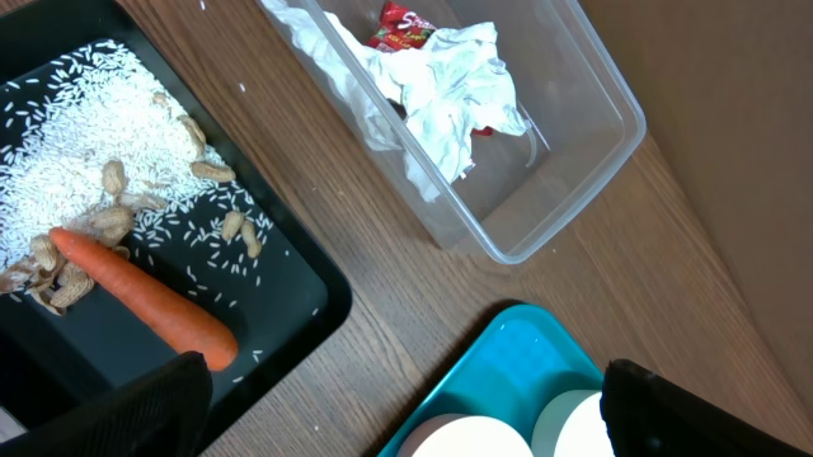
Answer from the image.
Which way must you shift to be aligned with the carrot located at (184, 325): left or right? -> The side of the gripper that the carrot located at (184, 325) is on is the left.
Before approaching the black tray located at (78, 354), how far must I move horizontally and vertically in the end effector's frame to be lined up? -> To line the gripper up with the black tray located at (78, 354) in its own frame, it should move 214 millimeters left and 117 millimeters down.
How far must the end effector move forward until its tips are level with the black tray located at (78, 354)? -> In the gripper's forward direction, the gap from the tips to the black tray located at (78, 354) measures 131 millimeters.
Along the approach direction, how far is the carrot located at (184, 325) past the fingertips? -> Along the gripper's pointing direction, the carrot located at (184, 325) lies ahead of the fingertips by 139 millimeters.
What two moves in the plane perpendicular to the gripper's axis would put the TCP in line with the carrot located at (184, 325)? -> Aligning the claw with the carrot located at (184, 325) in the end effector's frame takes 143 millimeters left and 99 millimeters down.
